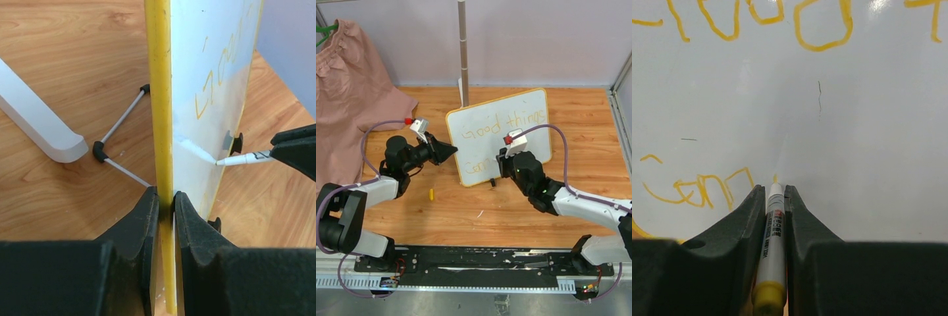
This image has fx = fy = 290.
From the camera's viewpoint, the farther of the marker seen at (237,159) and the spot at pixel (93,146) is the spot at pixel (93,146).
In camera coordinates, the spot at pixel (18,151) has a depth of 272 mm.
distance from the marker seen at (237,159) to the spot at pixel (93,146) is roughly 156 mm
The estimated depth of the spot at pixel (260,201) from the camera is 415 mm.
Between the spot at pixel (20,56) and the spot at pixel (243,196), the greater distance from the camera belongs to the spot at pixel (243,196).
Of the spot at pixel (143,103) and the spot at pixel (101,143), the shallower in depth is the spot at pixel (101,143).
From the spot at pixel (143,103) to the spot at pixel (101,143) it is 105 mm.
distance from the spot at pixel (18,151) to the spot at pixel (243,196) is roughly 293 mm
